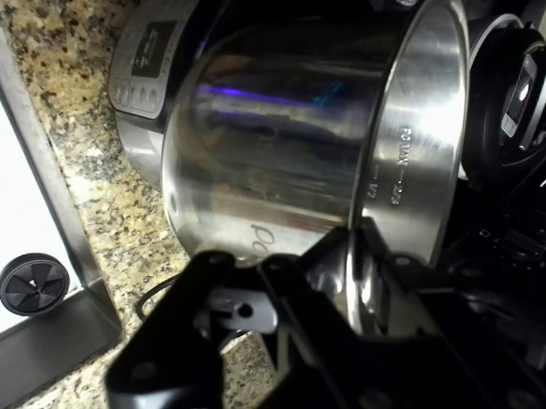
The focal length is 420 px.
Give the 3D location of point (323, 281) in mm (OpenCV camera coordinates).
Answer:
(14, 22, 120)

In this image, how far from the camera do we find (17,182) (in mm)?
527

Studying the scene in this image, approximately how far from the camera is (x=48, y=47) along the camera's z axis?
0.380m

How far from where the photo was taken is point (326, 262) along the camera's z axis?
0.416ft

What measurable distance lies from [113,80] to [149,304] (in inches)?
11.15

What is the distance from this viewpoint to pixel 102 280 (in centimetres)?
49.5

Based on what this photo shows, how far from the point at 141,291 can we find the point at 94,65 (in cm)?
26.3

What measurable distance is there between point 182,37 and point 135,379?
0.256 m

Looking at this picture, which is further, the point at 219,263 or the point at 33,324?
the point at 33,324

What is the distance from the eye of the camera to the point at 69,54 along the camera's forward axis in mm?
393

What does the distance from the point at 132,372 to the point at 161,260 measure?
44.8 cm

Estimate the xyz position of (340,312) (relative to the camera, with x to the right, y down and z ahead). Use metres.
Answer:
(0.016, 0.025, 0.097)

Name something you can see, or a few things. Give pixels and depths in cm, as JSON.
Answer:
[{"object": "black drain stopper", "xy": [33, 283], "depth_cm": 55.7}]

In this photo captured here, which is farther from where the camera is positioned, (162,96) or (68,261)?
(68,261)

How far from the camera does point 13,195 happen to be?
20.83 inches

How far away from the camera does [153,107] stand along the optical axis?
0.309m

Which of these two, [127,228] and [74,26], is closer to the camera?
[74,26]

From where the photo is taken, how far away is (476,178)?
0.608 metres
